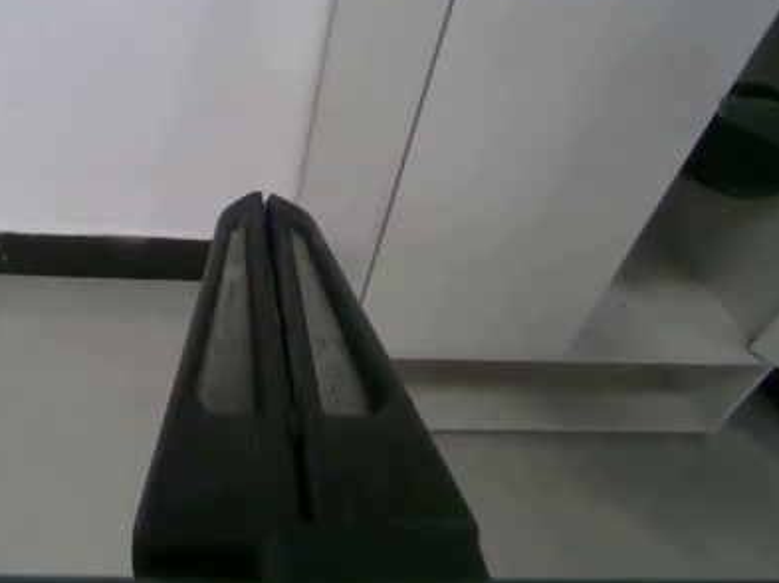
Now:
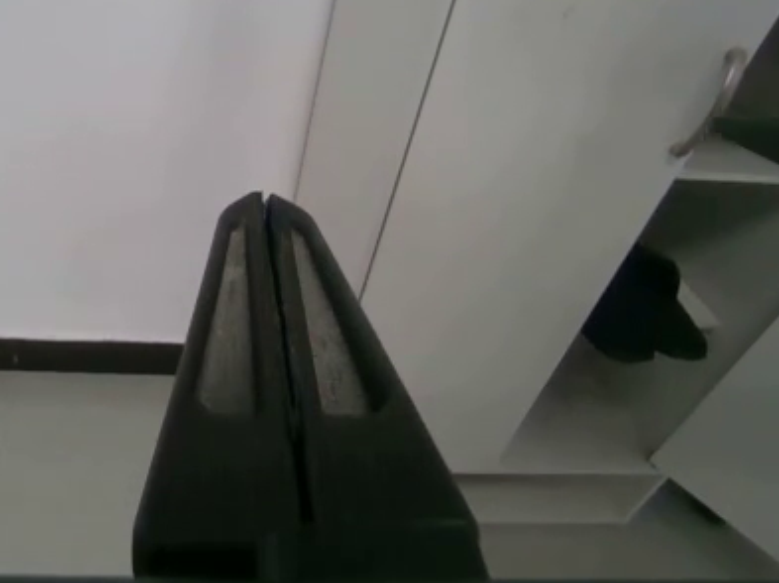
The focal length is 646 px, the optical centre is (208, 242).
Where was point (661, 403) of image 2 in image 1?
[762, 275]
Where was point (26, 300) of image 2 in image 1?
[16, 181]
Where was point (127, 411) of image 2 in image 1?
[134, 313]
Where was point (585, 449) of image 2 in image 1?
[671, 337]
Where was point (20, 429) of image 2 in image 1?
[10, 331]
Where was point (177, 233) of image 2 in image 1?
[188, 91]
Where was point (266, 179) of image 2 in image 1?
[291, 18]
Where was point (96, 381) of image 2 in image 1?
[97, 283]
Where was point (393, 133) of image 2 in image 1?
out of view
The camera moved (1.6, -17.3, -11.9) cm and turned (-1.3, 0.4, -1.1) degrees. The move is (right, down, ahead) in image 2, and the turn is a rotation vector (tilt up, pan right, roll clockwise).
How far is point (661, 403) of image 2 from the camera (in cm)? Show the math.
Same point in image 1: (762, 275)
Lens distortion: too large to triangulate
Estimated depth ≈ 80.4 cm
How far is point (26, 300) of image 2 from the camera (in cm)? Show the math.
Same point in image 1: (16, 181)
Lens distortion: small
Without the rotation = (16, 181) rotated by (1.3, -0.4, 1.1) degrees = (12, 162)
Shift in y = 162 - 300 = -138 px
Pixels from centre = 162 - 242 = -80 px
Depth = (focal length · move down - pixels from centre · move ahead) / shift = (646 · (-17.3) - (-80) · (-11.9)) / (-138) = (-11175.8 - 952) / (-138) = -12127.8 / (-138) = 87.9 cm
